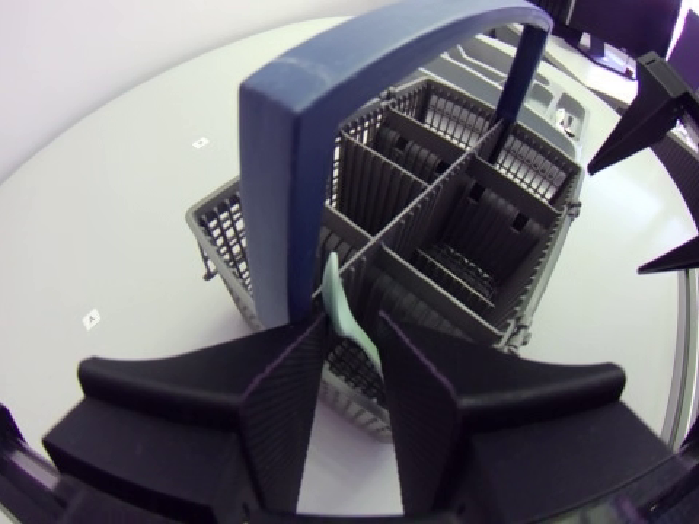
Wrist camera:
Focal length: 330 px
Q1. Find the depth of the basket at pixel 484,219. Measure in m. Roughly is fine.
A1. 0.22 metres

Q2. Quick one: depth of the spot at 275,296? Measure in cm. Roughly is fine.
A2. 9 centimetres

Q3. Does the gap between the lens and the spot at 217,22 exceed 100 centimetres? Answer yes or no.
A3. No

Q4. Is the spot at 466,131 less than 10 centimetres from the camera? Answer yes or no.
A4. No

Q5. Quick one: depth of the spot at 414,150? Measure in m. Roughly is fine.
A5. 0.22 metres

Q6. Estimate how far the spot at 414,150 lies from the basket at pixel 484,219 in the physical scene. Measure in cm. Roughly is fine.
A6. 7 centimetres

